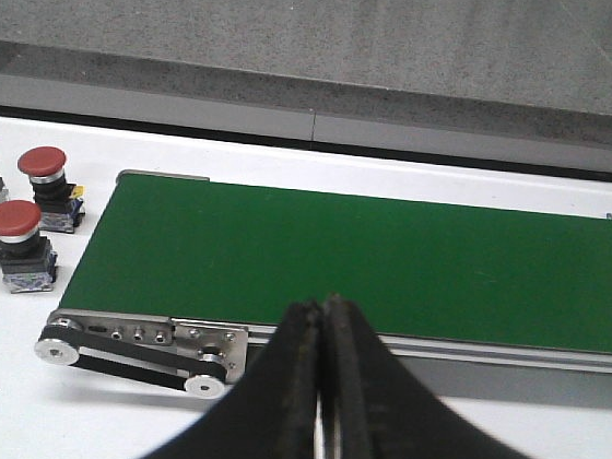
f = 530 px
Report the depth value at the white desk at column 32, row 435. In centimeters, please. The white desk at column 32, row 435 sits about 37.1 centimeters away.
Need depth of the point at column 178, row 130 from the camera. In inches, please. That's 25.2 inches.
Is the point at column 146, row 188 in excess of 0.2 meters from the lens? Yes
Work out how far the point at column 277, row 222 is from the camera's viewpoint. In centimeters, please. Approximately 44.6 centimeters.
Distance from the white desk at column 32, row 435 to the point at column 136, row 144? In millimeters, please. approx 340 millimeters
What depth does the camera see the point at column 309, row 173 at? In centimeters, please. Around 61.2 centimeters.
